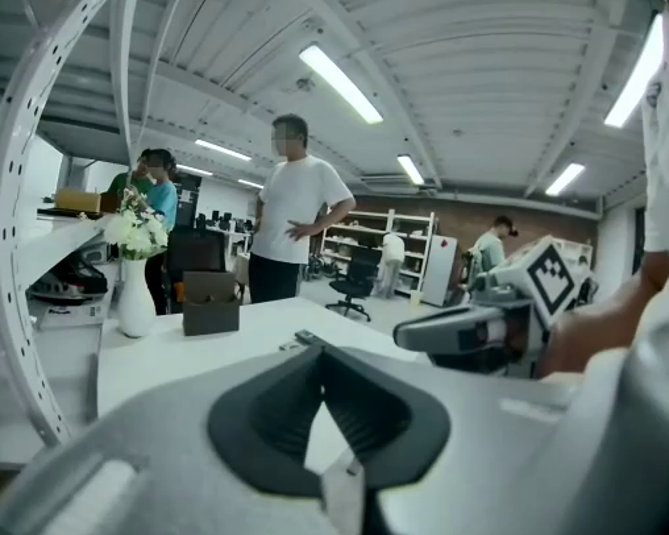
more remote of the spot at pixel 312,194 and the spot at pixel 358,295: the spot at pixel 358,295
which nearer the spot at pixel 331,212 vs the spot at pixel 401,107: the spot at pixel 331,212
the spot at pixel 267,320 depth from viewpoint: 2 ft
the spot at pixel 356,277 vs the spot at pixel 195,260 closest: the spot at pixel 195,260
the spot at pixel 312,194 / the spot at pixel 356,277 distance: 7 ft
